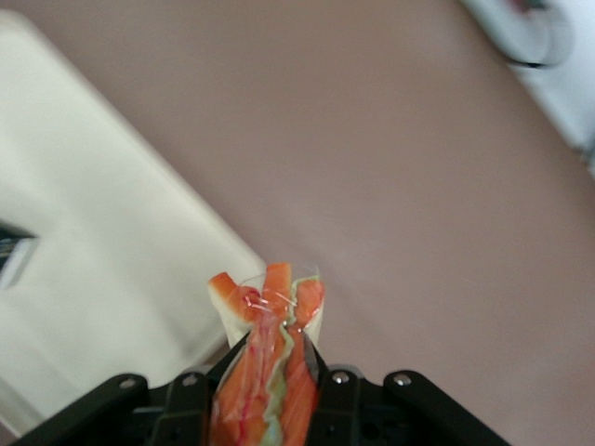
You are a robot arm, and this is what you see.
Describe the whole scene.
A black gripper at the bottom holds an item with orange-red, white and pale green parts in clear wrapping. Behind it is a blurry brownish surface, with a large cream-coloured flat object on the left. A dark object is partly visible at the left edge, and something pale is in the top right corner.
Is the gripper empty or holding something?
Holding something
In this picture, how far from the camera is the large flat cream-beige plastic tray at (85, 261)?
Somewhere near 349 millimeters.
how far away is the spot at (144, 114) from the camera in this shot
Close to 362 millimeters.
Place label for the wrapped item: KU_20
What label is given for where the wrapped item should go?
The wrapped item should go to KU_20.
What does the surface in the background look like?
It is a plain, smooth brownish surface.
